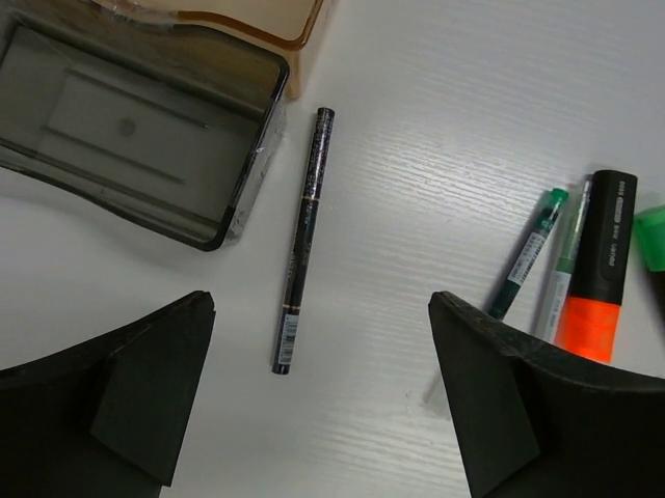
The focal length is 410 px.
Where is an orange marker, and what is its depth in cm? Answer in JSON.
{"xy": [589, 316], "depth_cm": 21.6}
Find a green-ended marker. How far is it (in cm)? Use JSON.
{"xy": [557, 197], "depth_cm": 22.2}
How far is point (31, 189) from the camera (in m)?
0.206
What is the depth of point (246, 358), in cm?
21.5
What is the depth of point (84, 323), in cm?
20.9
